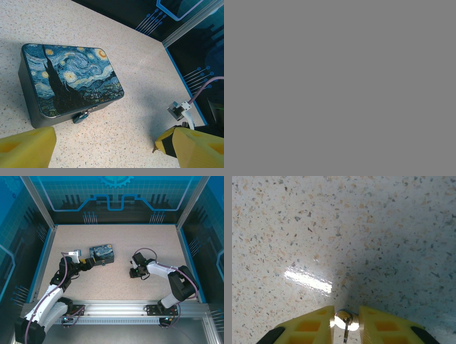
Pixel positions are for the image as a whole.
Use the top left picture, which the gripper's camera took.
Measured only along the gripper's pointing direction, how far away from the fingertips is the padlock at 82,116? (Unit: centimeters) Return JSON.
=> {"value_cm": 13.8}
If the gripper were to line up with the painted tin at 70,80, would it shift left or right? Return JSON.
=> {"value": "left"}
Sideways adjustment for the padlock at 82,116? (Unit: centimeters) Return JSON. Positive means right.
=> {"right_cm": -6.0}
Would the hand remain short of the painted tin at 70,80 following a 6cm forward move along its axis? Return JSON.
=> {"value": true}
